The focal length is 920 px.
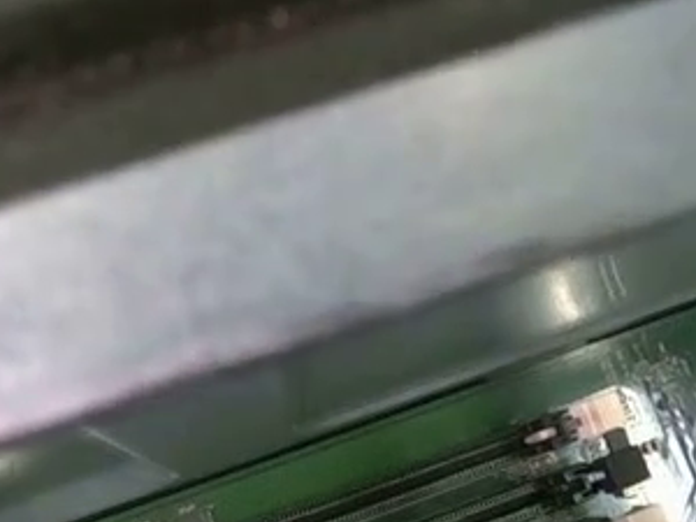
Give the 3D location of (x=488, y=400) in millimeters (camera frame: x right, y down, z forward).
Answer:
(27, 27, 176)

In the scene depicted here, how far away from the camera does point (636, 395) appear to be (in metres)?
0.180

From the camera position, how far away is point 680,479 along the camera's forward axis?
176 mm

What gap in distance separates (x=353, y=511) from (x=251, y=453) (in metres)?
0.022

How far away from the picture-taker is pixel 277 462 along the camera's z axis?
0.558 feet

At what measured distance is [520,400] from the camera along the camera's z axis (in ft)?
0.578

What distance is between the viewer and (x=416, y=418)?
17.4cm

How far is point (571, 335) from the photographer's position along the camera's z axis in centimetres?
17.6

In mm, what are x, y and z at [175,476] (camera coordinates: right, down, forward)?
(-32, 40, 165)

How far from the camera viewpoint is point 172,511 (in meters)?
0.168

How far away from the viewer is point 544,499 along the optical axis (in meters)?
0.170

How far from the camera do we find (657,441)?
0.584ft

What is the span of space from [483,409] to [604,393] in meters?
0.023

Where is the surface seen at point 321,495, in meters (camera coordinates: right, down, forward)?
(-0.005, 0.044, 0.170)
